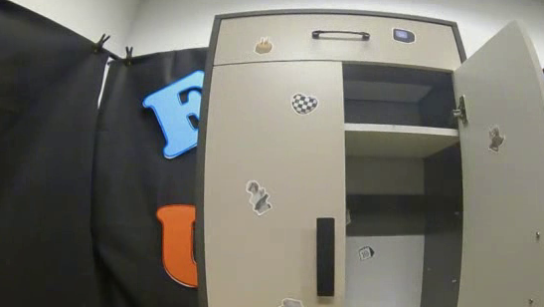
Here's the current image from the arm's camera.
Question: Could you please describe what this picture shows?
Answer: A pale cabinet with dark edges and small stickers stands with its right door open, showing shelves inside, beside a black curtain with large blue and orange letters.

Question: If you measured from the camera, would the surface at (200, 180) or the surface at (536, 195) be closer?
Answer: The surface at (536, 195)

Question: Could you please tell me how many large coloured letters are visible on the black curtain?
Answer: Two letters

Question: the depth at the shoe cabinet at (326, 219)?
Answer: 50.2 centimetres

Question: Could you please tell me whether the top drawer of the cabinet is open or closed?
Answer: It is closed

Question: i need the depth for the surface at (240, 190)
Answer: 54.4 centimetres

